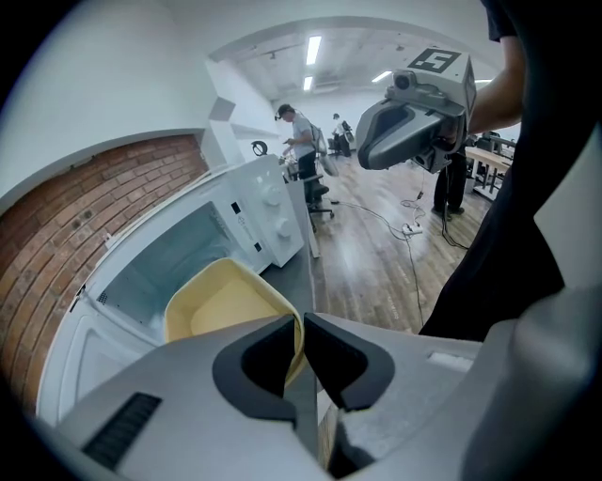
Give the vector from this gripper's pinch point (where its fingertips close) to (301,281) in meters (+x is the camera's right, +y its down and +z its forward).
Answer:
(-0.006, 0.039, 0.208)

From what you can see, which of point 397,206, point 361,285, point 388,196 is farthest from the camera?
point 388,196

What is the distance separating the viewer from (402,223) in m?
1.438

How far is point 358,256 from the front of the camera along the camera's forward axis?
4.135ft

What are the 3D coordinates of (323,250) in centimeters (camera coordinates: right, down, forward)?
(23.0, 9.6, 143.1)

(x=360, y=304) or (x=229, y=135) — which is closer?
(x=360, y=304)

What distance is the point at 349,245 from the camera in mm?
1394

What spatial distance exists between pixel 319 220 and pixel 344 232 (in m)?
0.428

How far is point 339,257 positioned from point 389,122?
126.3cm

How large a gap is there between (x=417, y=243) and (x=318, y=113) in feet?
14.826

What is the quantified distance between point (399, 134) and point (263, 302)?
227 mm

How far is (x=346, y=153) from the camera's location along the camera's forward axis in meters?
3.924

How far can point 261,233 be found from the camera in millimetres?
284

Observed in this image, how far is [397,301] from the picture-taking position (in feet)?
2.815

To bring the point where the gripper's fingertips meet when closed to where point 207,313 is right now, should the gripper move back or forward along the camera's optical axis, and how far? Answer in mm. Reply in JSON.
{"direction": "forward", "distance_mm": 45}

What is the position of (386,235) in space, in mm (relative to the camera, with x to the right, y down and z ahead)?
(904, -60, 1365)

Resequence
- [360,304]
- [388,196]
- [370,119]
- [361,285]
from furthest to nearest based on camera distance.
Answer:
[388,196], [361,285], [360,304], [370,119]

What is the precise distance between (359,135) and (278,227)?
0.221 m

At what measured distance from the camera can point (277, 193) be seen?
27.1cm

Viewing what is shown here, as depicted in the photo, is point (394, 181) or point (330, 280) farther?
point (394, 181)

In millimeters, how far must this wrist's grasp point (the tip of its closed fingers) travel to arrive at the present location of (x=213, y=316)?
133

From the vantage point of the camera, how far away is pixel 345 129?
352.6 cm

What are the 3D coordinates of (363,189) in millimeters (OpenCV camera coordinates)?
(1109, -914, 2295)

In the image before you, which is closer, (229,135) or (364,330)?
(364,330)

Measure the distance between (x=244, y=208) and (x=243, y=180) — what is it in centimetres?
5.5

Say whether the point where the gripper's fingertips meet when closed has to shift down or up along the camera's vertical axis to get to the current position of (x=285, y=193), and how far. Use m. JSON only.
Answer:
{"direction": "up", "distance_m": 0.155}

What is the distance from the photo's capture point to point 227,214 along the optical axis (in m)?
0.245
